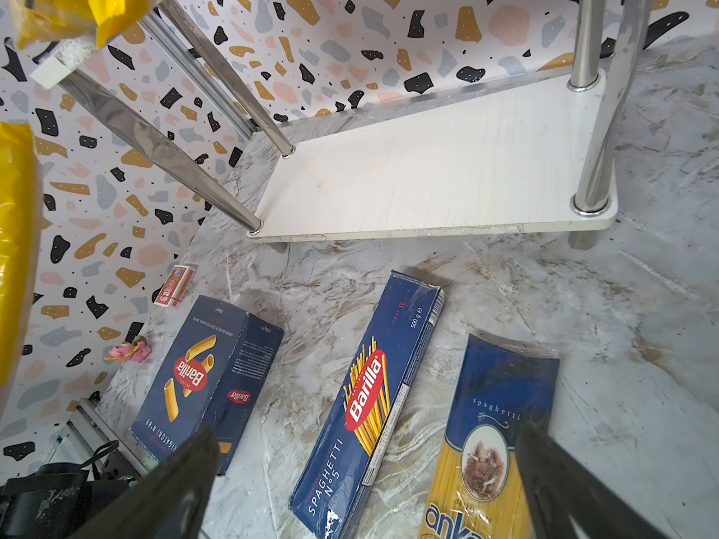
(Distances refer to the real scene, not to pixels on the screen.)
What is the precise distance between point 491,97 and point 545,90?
6.3cm

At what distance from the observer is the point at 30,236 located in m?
0.195

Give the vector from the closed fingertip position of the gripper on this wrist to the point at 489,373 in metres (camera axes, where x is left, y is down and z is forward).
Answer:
(-0.122, 0.044, 0.193)

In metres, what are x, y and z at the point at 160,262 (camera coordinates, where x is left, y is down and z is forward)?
(0.484, -0.017, 0.753)

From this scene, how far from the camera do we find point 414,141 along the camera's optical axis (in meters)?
0.426

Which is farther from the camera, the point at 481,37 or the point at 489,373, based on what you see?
the point at 481,37

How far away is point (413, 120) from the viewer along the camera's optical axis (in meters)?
0.447

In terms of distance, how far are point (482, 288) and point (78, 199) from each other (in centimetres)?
77.8

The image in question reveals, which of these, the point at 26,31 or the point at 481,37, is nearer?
the point at 26,31

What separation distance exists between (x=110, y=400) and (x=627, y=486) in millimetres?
802

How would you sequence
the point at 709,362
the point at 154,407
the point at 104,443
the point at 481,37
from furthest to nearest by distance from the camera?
the point at 104,443 > the point at 481,37 > the point at 154,407 > the point at 709,362

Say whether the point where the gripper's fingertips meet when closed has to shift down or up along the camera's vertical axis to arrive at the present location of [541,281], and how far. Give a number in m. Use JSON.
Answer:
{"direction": "up", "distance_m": 0.037}

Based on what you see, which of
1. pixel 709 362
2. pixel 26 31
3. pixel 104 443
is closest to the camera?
pixel 26 31

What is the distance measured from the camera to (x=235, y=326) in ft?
1.372

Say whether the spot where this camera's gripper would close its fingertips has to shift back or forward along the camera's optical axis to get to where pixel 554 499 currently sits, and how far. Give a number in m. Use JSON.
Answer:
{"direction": "back", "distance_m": 0.018}

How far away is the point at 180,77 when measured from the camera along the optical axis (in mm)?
741

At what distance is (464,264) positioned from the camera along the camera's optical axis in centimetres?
38.0

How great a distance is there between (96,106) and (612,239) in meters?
0.566

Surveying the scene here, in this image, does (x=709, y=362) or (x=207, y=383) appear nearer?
(x=709, y=362)

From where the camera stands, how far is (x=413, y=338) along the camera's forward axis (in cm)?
33.2

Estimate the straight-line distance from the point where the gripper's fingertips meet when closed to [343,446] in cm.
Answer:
24.7

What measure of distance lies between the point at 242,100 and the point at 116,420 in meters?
0.583

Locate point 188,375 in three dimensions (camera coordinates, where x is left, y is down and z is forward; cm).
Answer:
(23.6, 13.6, 42.6)

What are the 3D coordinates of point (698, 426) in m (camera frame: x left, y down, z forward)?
(-0.264, 0.114, 0.228)

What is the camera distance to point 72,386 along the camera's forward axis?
64.6cm

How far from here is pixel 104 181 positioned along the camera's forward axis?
654 mm

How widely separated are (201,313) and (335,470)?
300 mm
